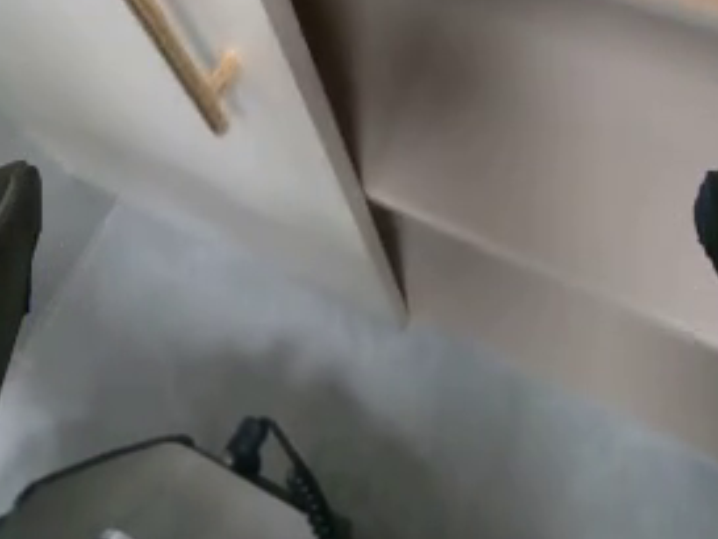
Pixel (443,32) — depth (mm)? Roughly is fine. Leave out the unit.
618
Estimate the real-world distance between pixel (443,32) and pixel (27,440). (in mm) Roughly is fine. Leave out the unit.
703
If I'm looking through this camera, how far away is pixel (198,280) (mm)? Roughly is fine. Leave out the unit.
1012
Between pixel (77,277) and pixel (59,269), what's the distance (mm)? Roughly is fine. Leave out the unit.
40
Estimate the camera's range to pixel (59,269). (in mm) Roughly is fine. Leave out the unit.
1001
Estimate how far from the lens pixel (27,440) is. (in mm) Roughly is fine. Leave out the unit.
1006
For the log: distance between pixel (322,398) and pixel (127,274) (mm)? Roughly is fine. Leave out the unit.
286
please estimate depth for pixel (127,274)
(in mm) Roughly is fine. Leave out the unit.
1032
